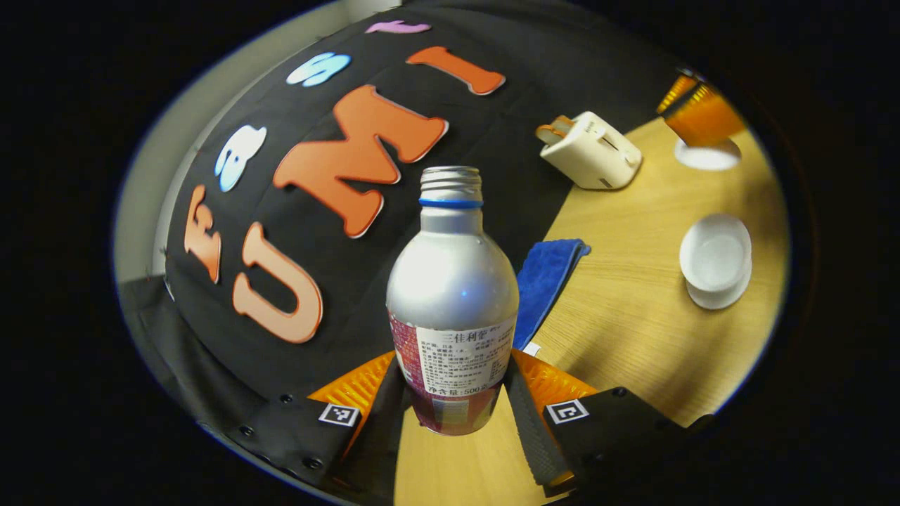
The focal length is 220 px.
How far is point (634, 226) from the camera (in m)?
0.274
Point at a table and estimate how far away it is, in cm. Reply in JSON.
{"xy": [633, 330], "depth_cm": 18.0}
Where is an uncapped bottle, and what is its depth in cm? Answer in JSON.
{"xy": [451, 296], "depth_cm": 8.1}
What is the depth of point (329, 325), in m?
0.458
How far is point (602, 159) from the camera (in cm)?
33.0
